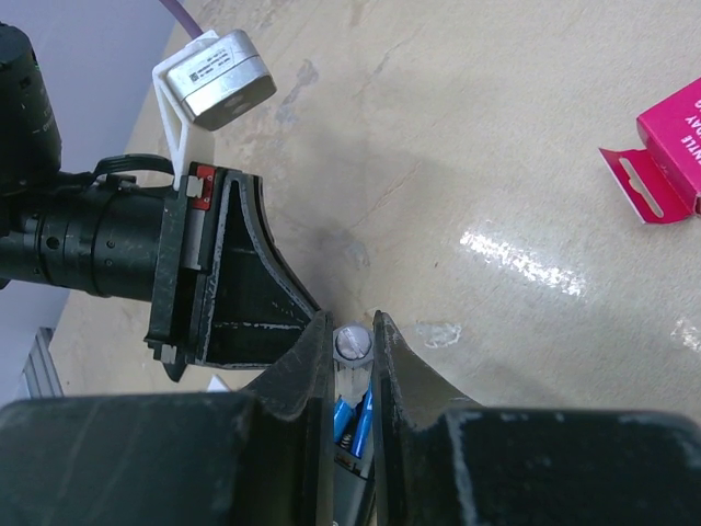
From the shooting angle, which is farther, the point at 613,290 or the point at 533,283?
the point at 533,283

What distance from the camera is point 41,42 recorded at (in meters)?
0.523

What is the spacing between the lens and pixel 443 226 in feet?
0.776

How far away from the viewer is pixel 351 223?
11.12 inches

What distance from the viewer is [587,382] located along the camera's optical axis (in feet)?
0.576

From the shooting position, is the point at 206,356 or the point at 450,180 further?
the point at 450,180

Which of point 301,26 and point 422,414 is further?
point 301,26

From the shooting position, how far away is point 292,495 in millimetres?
60

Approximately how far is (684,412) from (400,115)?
213 millimetres

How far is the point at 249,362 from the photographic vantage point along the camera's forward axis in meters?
0.225

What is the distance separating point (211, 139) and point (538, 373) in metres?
0.190

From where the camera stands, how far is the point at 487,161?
227mm

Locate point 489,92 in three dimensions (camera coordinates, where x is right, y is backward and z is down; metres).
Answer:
(0.071, -0.236, -0.097)

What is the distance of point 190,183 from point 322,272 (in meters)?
0.118

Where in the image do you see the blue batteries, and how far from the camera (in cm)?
(364,423), 22.8 cm

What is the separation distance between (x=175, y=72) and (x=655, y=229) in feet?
0.691

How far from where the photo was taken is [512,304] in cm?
20.3

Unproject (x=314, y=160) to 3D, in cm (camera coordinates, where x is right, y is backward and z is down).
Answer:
(-3.3, -32.1, -8.1)
